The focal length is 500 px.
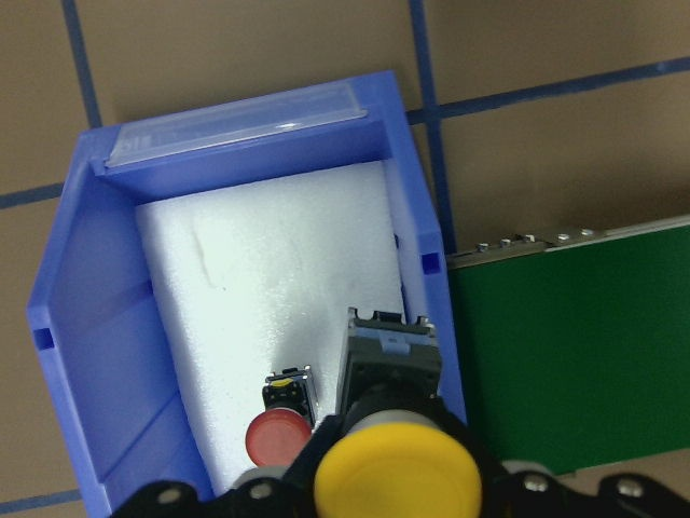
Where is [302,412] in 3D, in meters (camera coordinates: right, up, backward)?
(-0.028, -0.094, -0.311)

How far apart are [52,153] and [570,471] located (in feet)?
1.377

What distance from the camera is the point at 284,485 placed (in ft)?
0.379

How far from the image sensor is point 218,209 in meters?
0.340

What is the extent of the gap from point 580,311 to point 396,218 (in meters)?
0.129

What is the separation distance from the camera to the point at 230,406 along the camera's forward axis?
35.8cm

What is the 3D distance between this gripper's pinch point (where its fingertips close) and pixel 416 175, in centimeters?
14.1

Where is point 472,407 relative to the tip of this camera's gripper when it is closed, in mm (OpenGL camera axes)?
(67, -36, -159)

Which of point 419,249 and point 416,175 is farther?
point 416,175

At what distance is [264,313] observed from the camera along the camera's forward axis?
34.9 centimetres

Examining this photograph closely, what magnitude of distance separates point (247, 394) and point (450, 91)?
26.0cm

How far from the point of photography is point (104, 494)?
25.7 centimetres

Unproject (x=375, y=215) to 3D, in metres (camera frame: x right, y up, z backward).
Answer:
(0.019, 0.031, -0.339)

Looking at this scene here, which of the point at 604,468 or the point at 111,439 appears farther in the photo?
the point at 604,468

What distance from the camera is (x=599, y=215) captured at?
0.370 metres

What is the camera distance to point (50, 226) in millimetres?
369

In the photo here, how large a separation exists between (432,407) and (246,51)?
0.297 m

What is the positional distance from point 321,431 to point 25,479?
382 millimetres

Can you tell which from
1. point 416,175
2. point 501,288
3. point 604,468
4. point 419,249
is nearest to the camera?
point 419,249

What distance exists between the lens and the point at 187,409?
1.176 ft

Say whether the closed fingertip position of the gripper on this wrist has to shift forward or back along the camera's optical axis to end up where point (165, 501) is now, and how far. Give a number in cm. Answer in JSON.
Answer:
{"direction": "back", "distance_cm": 5.4}

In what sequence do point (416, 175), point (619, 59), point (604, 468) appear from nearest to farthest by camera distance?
point (416, 175) < point (619, 59) < point (604, 468)

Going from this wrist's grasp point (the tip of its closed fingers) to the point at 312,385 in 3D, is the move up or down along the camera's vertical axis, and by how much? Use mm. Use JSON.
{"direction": "down", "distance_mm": 29}

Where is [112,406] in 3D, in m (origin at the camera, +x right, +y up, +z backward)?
(-0.131, -0.081, -0.279)

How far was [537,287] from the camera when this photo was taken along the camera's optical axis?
30.9cm

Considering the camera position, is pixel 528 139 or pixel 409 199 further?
pixel 528 139

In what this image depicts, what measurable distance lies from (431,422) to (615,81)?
330 millimetres
